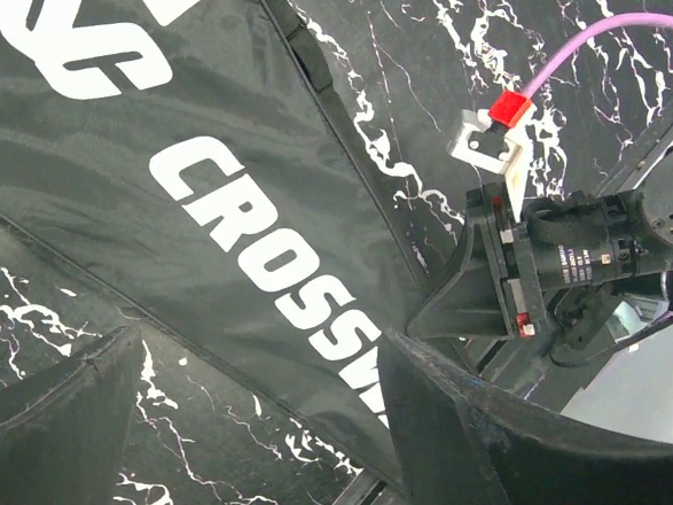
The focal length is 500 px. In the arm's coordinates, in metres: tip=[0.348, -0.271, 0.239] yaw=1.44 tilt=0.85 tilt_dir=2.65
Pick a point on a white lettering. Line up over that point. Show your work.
White lettering: at (282, 241)
Spot straight below the gripper: (147, 274)
Gap right in the picture ≈ 0.103 m
Gap up in the picture ≈ 0.024 m
Picture right, in the arm's axes = (cos(yaw), sin(yaw)) = (cos(1.44), sin(1.44)) = (0.130, 0.991)
Picture up, in the arm's axes = (-sin(yaw), cos(yaw)) = (-0.991, 0.130)
Move = gap right × picture right + gap up × picture up = 0.103 × (0.130, 0.991) + 0.024 × (-0.991, 0.130) = (-0.010, 0.105) m
Goal = tip + move = (0.348, -0.271) + (-0.010, 0.105) = (0.338, -0.166) m
Distance to move = √((-0.010)² + 0.105²) = 0.105 m
Already lined up (within 0.02 m)? 0.105 ≥ 0.02, so no
